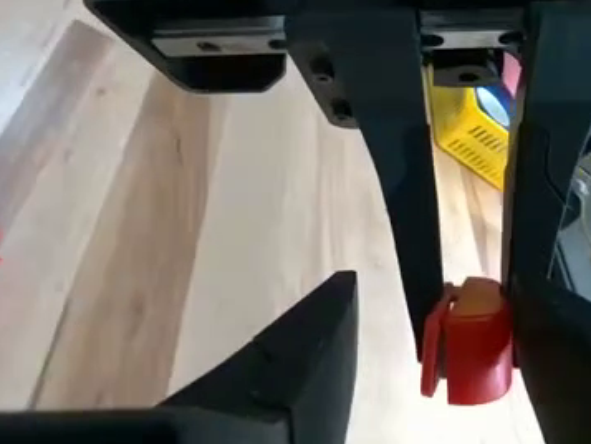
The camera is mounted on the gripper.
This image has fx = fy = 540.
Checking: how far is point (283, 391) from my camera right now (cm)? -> 6.3 centimetres
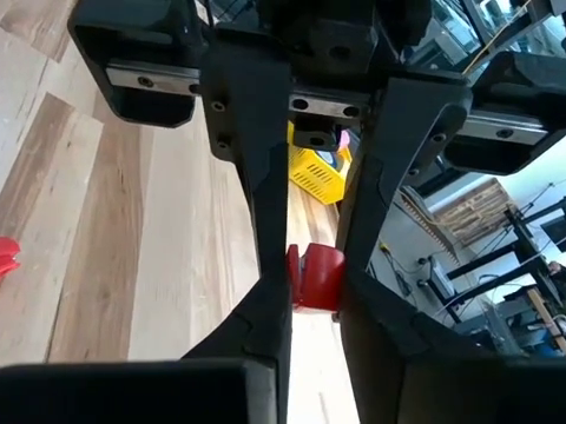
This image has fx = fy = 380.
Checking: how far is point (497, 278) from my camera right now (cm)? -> 324.1 centimetres
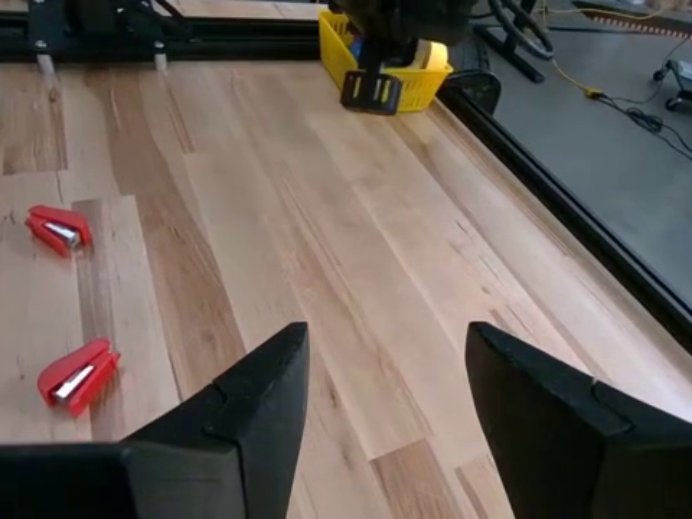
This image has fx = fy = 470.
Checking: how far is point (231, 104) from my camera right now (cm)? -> 47.6 centimetres
